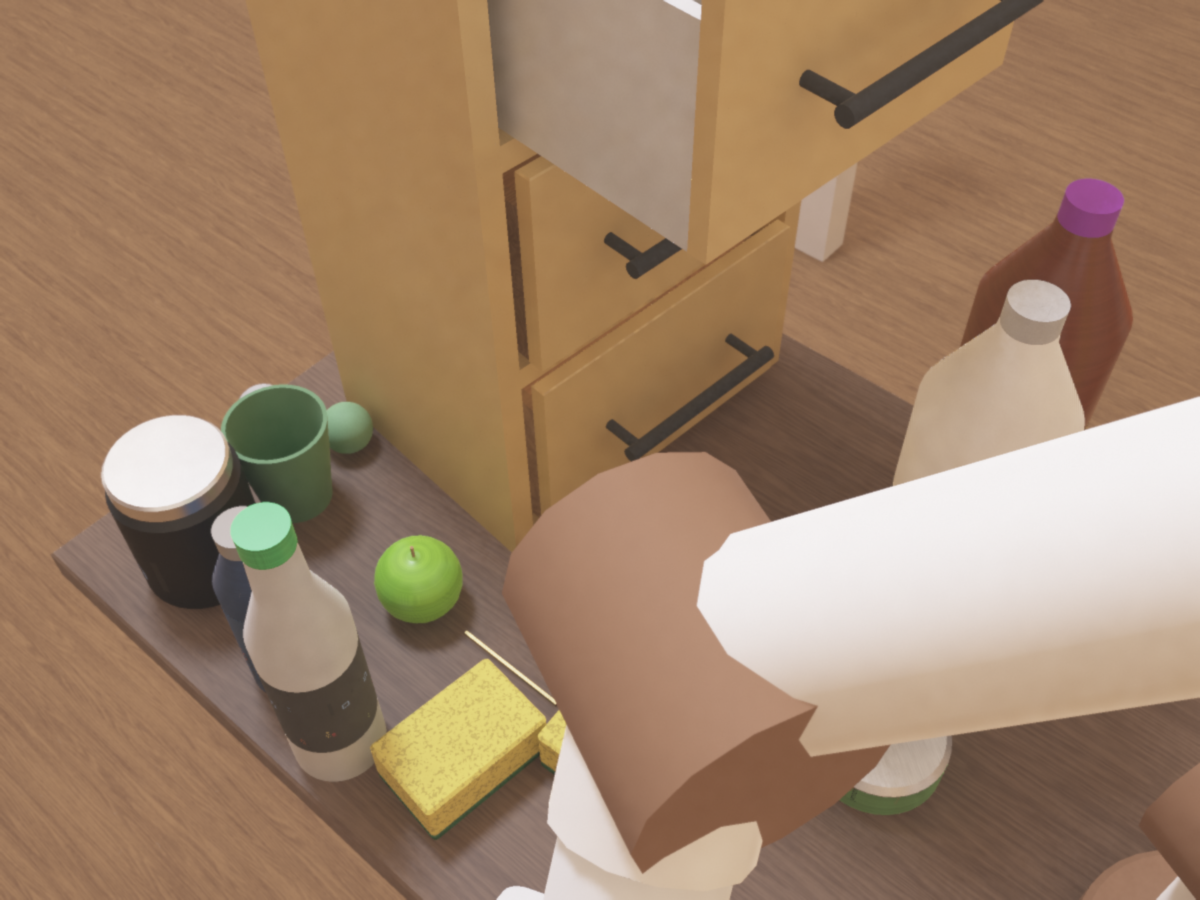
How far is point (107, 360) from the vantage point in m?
2.134

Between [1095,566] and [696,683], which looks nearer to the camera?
[1095,566]

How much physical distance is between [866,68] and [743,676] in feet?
1.022

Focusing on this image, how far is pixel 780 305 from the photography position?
0.951m

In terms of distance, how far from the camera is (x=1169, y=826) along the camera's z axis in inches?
21.97

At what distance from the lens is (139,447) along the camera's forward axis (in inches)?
31.52

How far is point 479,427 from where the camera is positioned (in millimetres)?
802

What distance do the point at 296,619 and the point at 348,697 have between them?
0.268 feet

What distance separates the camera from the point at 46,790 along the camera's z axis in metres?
1.622

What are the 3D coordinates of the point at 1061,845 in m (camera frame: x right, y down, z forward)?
(0.280, 0.240, 0.741)

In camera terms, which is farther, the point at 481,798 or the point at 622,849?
the point at 481,798

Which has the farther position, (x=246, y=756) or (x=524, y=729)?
(x=246, y=756)

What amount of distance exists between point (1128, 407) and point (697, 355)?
1.418 meters

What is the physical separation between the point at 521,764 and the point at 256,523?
0.834ft

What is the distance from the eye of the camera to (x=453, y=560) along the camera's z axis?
0.829 meters

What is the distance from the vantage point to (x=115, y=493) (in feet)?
2.547

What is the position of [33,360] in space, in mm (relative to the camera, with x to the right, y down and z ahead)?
(-990, -156, 2136)
